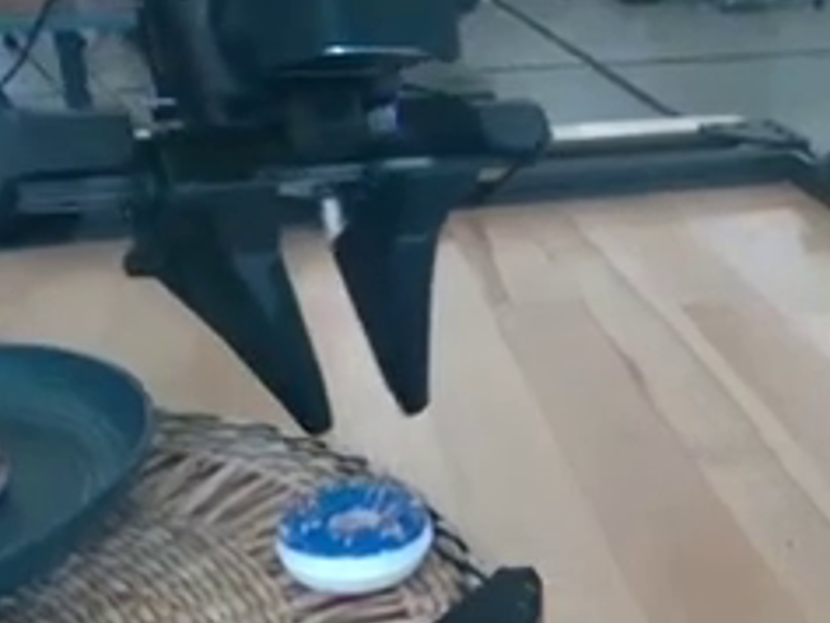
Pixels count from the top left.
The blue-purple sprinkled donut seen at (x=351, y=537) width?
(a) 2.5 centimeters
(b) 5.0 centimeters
b

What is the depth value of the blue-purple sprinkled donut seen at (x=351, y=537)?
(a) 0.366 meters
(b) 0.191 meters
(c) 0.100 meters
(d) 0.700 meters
a

